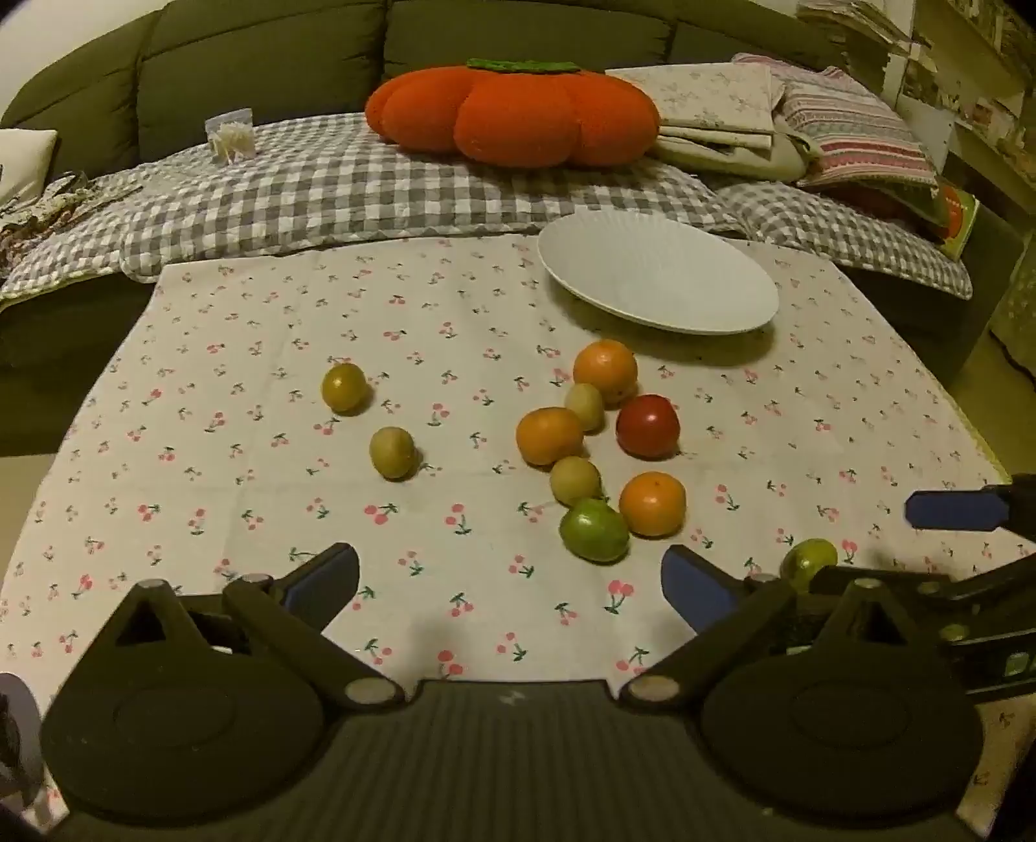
If each were laid down on its own shelf, which would need the shorter shelf, the orange pumpkin cushion at x=509, y=118 or the green fruit at x=595, y=533?
A. the green fruit
B. the orange pumpkin cushion
Answer: A
Suppose the right arm holds the red tomato at x=649, y=425 and the left arm holds the orange pumpkin cushion at x=509, y=118, each across its width. Which arm has its fingers farther apart, left arm or right arm?
A. right arm
B. left arm
Answer: B
